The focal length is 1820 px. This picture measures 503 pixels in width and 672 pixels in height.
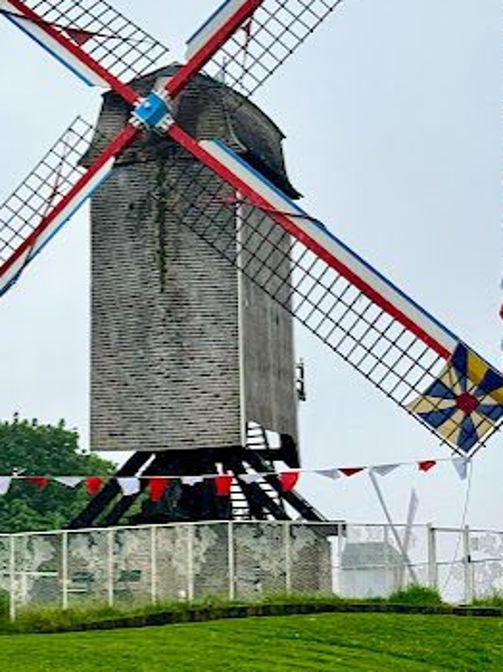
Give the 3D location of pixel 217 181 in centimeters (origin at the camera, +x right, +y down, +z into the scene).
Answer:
(-62, -285, 3345)

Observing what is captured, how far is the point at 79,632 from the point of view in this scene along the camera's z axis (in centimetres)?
2895

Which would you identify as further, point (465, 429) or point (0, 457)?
point (0, 457)

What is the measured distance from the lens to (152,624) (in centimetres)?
3024

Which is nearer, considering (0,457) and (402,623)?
(402,623)

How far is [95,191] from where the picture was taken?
33.9 meters

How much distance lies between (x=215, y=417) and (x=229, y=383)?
0.67 metres

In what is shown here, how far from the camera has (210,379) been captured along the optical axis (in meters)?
33.0

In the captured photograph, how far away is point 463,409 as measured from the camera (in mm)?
31719

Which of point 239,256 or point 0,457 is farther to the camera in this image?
point 0,457

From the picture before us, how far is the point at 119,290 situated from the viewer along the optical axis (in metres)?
33.9

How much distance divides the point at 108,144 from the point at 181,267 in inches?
108

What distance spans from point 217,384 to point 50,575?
4845 millimetres

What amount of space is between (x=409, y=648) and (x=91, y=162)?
11138 mm

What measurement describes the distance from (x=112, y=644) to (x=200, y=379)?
7983 millimetres

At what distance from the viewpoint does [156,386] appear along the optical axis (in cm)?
3329

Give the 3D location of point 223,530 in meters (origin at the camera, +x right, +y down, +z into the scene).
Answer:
(-0.49, 3.35, 31.37)

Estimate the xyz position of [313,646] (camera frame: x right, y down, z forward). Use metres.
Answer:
(0.93, 4.66, 27.64)

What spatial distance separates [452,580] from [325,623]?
4.57 meters

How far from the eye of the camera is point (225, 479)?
108 feet

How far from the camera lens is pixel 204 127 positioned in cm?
3359
